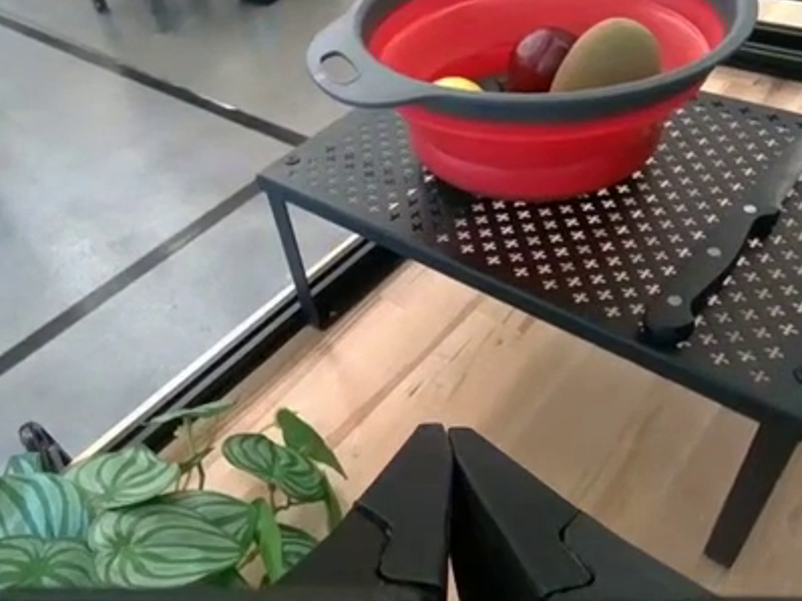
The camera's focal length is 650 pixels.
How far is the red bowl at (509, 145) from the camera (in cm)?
28.9
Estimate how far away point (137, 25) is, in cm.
335.8
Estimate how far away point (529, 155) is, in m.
0.302
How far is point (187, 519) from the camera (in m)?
0.269
